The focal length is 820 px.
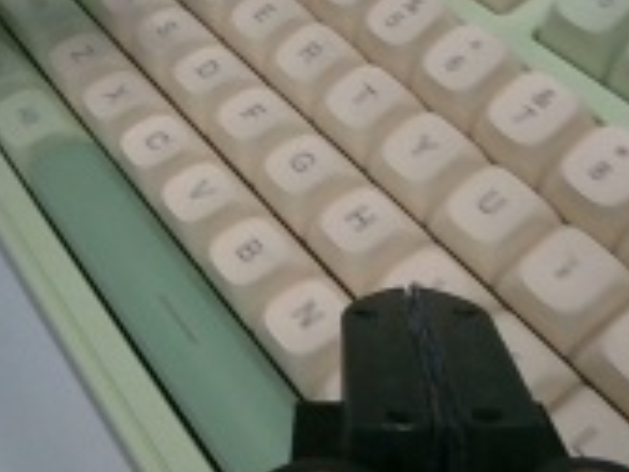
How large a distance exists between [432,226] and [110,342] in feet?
0.212

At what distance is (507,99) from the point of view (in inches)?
6.11

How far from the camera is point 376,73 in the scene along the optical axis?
0.170m

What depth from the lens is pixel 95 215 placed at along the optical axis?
0.555 ft

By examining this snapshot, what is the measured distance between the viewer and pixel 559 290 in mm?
133

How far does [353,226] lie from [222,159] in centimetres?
4.0

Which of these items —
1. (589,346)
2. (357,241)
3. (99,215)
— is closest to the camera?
(589,346)

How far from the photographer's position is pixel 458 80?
16.1cm

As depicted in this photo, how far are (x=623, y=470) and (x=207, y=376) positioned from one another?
0.287 ft

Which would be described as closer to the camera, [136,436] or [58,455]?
[136,436]

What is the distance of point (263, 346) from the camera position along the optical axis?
0.477 ft

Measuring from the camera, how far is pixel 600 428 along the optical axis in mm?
119

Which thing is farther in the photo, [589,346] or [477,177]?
[477,177]

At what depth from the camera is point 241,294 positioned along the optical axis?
0.148 metres

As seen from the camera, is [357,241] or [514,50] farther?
[514,50]

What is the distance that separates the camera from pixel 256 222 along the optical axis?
0.157m

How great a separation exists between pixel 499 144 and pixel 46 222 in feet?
0.317

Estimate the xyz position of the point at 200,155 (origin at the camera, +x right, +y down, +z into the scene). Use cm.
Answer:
(-2.3, -1.6, 17.1)

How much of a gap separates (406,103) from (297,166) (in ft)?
0.082

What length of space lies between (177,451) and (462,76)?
0.089m

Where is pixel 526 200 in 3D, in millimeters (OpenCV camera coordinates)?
(37, -6, 144)

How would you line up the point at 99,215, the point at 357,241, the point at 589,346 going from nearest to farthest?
the point at 589,346 → the point at 357,241 → the point at 99,215

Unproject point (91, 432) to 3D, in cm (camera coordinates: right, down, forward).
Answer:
(-4.7, 4.2, 17.1)
